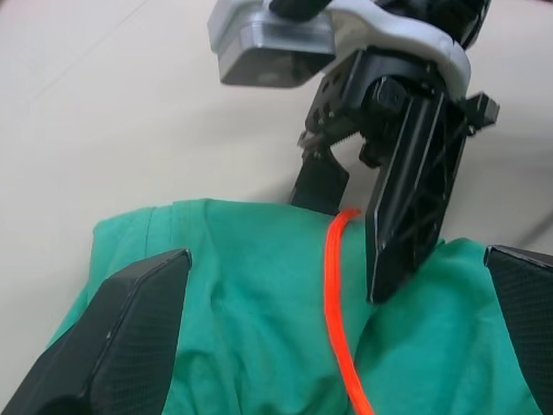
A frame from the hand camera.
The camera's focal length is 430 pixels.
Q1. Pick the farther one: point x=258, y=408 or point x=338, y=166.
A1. Point x=338, y=166 is the farther one.

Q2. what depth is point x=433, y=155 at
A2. The camera is 16.5 cm from point x=433, y=155.

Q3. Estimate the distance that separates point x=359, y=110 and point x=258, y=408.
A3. 12.6 cm or so.

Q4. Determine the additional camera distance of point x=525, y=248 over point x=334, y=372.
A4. 5.6 cm behind.

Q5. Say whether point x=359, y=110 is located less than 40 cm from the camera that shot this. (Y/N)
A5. Y

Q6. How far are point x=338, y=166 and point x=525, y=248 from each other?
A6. About 10.9 cm apart.

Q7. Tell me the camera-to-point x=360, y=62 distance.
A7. 18.1 cm from the camera.

